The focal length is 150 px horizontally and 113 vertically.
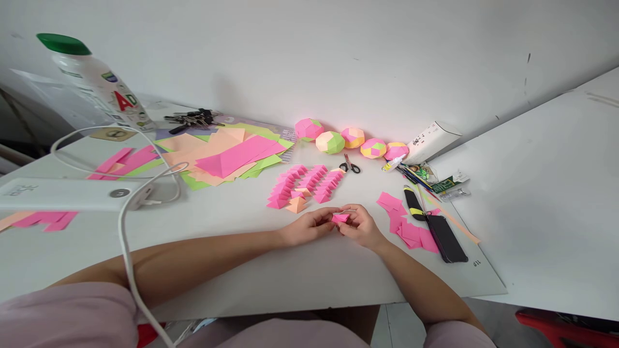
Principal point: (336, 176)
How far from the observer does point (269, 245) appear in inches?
10.09

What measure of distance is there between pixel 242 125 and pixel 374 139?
0.44m

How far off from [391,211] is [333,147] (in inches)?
11.91

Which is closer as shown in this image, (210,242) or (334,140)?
(210,242)

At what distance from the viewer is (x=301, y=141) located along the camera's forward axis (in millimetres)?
522

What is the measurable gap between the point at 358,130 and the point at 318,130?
0.14 metres

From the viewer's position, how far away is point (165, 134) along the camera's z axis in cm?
38.2

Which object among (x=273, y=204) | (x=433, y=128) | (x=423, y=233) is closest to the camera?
(x=273, y=204)

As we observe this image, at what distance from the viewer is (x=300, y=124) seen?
49.3 cm

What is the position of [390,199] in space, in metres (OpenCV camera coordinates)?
(0.166, 0.095, 0.473)

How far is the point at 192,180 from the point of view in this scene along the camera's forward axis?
337 mm

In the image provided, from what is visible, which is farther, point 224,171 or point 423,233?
point 423,233

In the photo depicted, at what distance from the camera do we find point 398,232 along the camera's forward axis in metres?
0.40

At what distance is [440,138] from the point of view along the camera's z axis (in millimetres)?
501

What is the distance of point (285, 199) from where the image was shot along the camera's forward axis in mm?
357

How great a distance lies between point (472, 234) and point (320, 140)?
23.86 inches

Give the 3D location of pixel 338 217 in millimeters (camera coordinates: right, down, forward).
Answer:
(4, 116, 320)

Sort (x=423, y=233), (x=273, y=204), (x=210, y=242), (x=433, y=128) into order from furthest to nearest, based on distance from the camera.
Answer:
1. (x=433, y=128)
2. (x=423, y=233)
3. (x=273, y=204)
4. (x=210, y=242)

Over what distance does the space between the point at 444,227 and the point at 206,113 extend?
0.83 meters

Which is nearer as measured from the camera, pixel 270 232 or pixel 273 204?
pixel 270 232

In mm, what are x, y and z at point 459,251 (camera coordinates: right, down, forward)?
(318, 260, 401)

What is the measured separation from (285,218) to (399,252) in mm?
246

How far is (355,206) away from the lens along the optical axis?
12.37 inches
